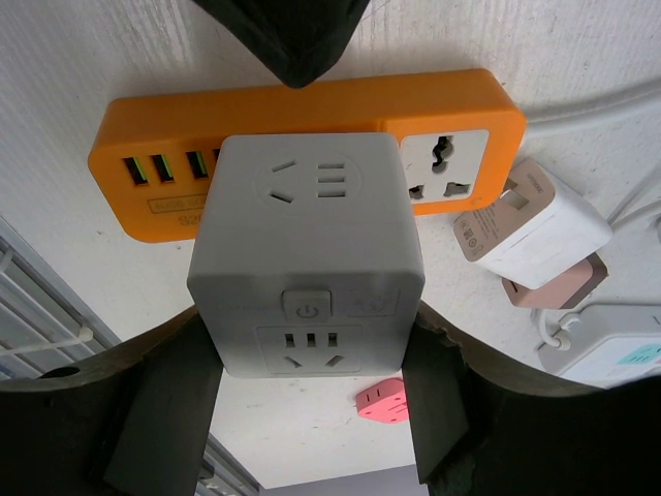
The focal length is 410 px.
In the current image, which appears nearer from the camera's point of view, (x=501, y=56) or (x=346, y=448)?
(x=501, y=56)

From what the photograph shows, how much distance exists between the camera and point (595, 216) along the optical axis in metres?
0.20

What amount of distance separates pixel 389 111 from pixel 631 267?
0.805 feet

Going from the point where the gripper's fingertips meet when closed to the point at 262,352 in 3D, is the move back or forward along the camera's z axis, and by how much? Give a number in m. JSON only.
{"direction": "back", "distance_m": 0.029}

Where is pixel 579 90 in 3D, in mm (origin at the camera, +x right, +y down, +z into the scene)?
(108, -71, 174)

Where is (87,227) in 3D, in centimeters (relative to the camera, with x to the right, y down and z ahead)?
(-11.9, -1.3, 19.7)

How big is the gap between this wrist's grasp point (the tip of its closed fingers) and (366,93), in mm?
79

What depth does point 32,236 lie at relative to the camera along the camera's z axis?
0.645 feet

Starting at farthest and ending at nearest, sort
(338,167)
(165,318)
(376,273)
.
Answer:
(165,318), (338,167), (376,273)

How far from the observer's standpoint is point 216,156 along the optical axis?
0.466ft

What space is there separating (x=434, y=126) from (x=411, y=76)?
29 millimetres

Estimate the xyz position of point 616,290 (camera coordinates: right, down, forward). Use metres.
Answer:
(0.218, 0.028, 0.307)

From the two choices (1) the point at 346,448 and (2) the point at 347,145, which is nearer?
(2) the point at 347,145

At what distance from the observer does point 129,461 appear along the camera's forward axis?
0.07 meters

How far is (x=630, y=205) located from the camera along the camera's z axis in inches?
9.21

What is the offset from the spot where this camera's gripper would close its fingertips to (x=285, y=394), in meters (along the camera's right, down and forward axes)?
(-0.035, 0.111, 0.220)

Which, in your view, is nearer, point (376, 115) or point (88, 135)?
point (376, 115)

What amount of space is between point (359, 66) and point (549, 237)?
123 mm

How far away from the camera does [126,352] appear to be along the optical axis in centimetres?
8.7

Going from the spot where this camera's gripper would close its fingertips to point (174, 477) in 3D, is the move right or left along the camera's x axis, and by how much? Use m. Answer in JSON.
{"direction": "left", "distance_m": 0.031}

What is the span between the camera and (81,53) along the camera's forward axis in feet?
0.46

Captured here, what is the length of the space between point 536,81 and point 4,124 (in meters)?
0.21

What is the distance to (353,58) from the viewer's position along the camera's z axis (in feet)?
0.50

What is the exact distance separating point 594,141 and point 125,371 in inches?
8.67

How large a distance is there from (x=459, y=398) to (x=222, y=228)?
0.07m

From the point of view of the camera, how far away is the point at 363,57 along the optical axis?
152 mm

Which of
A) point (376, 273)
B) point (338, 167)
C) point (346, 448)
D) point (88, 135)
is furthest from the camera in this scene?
point (346, 448)
